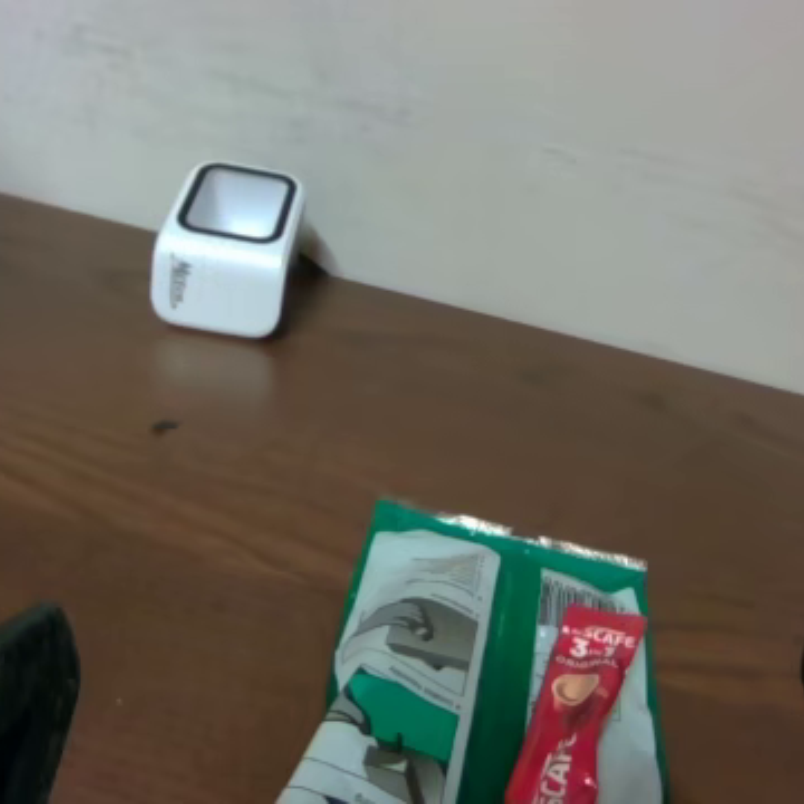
1. Need to know: does aligning with the red stick packet at (599,637) require a leftward move of the jaws? Yes or no?
No.
2. what sideways move puts the gripper in line with the barcode at (563,595) in cm? No need to be exact.
Right 6 centimeters.
3. What distance along the pointing axis separates the jaws from the barcode at (563,595) in cm? No need to be exact.
~19 centimeters.
4. fingertips to the red stick packet at (599,637), forward component along the approach axis only in cm? No need to be exact.
~15 centimeters.
